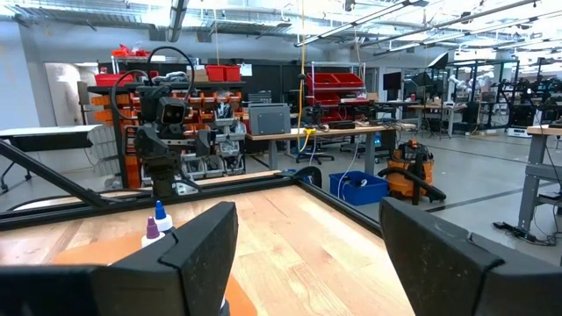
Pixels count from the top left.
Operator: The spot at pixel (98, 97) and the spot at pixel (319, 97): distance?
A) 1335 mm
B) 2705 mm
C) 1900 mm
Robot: B
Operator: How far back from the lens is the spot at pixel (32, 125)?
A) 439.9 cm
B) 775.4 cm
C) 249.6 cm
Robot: A
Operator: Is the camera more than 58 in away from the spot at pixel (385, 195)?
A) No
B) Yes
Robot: B
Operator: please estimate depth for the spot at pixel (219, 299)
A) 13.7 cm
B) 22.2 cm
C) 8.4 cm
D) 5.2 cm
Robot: C
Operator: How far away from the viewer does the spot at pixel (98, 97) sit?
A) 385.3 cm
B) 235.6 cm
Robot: B
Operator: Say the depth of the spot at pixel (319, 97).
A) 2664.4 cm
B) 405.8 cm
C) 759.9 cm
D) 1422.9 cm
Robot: B
